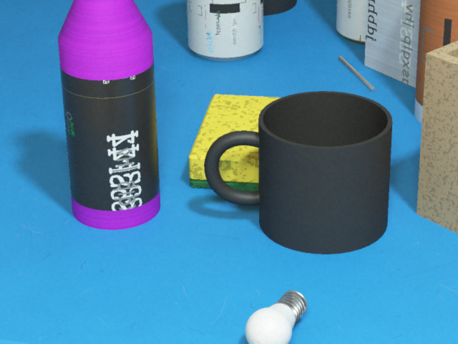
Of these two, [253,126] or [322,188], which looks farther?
[253,126]

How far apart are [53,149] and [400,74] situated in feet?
0.997

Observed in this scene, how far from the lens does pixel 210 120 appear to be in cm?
96.8

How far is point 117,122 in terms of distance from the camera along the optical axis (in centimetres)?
84.0

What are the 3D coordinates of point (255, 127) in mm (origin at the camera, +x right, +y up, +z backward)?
(20, 33, -956)

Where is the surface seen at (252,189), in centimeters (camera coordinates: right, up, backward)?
(1.7, -1.3, -92.1)

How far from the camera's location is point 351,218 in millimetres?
835

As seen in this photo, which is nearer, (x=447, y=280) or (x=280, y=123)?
(x=447, y=280)

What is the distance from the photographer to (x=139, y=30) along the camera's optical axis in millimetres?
829

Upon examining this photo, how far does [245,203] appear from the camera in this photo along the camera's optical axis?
34.32 inches

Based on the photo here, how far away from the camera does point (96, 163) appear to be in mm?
855

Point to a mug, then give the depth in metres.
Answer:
[315, 179], 0.820 metres

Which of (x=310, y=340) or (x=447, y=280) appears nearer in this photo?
(x=310, y=340)

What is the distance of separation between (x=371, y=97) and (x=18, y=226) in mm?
333

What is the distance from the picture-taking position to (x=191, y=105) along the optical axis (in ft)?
3.457

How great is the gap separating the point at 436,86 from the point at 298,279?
0.155m

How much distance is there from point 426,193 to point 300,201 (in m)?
0.099

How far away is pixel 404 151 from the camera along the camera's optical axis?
0.974 meters
